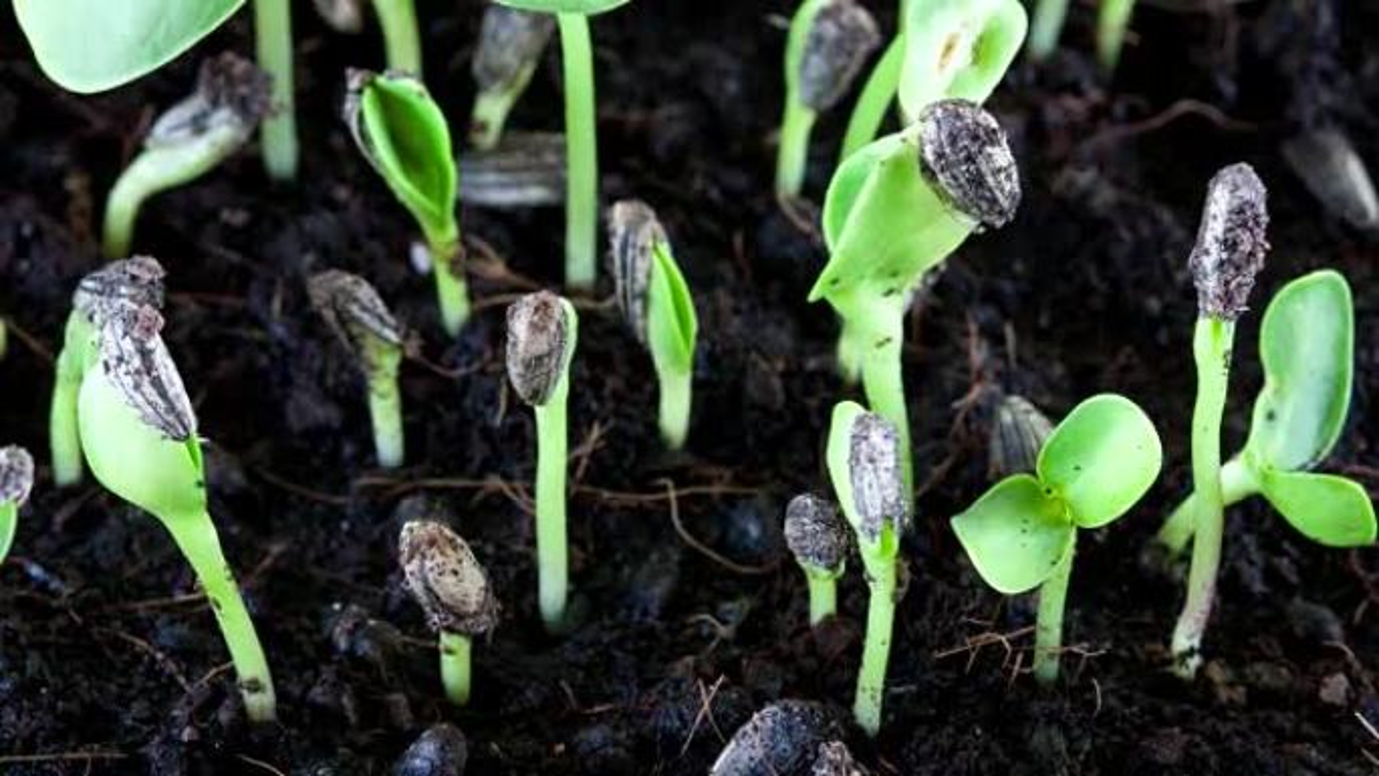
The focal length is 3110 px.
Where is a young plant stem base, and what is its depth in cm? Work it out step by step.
Position in the image: (1206, 488)
Edges: (1190, 678), (1214, 319)
Span in pixels = sqrt((1214 - 1190)^2 + (678 - 319)^2) = 360 px
Real span ≈ 2.9 cm
Distance = focal length * real span / span in pixels = 3110 * 2.9 / 360 = 25.1 cm
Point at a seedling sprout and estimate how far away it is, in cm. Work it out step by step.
Position in the image: (164, 472)
Edges: (103, 323), (269, 718)
Span in pixels = sqrt((269 - 103)^2 + (718 - 323)^2) = 428 px
Real span ≈ 3.2 cm
Distance = focal length * real span / span in pixels = 3110 * 3.2 / 428 = 23.3 cm
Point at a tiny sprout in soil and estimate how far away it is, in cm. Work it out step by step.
Position in the image: (549, 406)
Edges: (541, 293), (553, 631)
Span in pixels = sqrt((553 - 541)^2 + (631 - 293)^2) = 338 px
Real span ≈ 2.6 cm
Distance = focal length * real span / span in pixels = 3110 * 2.6 / 338 = 23.9 cm
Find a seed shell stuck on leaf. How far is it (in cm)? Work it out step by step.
Position in the image: (1230, 242)
Edges: (1218, 319), (1242, 164)
Span in pixels = sqrt((1242 - 1218)^2 + (319 - 164)^2) = 157 px
Real span ≈ 1.2 cm
Distance = focal length * real span / span in pixels = 3110 * 1.2 / 157 = 23.8 cm
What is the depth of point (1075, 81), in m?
0.322
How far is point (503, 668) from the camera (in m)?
0.259
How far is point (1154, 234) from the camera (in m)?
0.307
